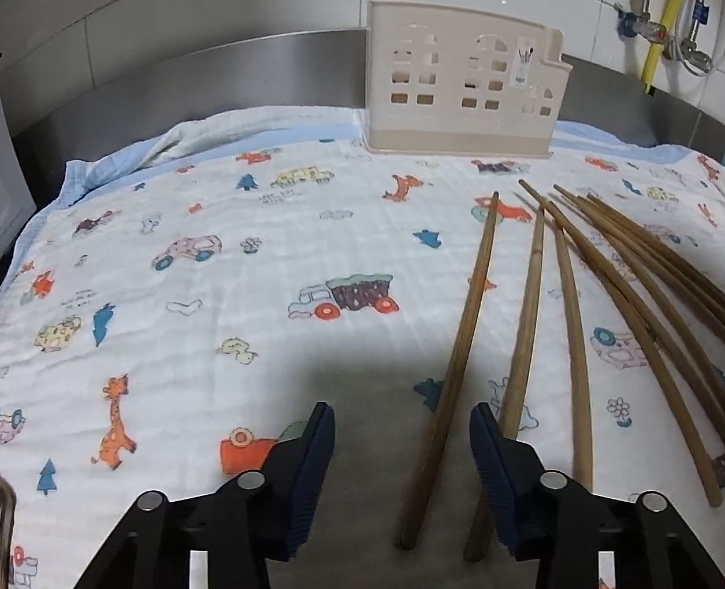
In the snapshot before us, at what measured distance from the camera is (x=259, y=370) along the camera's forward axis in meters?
0.150

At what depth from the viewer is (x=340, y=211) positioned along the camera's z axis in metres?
0.237

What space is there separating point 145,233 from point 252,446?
0.195 m

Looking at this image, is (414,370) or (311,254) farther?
(311,254)

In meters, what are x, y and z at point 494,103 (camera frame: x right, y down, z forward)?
(0.113, -0.175, 0.272)

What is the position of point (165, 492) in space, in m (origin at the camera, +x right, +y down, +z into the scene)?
(-0.081, 0.075, 0.109)

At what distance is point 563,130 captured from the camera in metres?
0.390

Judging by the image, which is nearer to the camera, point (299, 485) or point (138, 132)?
point (299, 485)

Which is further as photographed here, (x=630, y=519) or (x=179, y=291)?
(x=179, y=291)

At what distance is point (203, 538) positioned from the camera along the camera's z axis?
6.2cm

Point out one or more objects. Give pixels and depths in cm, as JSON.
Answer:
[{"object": "beige perforated utensil holder", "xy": [465, 78], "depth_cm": 25.5}, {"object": "cartoon-print cloth", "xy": [197, 295], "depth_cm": 18.4}]

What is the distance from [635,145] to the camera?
417mm

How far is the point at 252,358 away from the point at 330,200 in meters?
0.135

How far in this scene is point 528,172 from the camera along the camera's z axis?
0.285 m

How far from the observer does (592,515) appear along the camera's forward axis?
2.07 inches

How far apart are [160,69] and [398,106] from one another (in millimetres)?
270

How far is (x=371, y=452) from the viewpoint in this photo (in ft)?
0.404

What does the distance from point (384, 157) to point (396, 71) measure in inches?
3.12
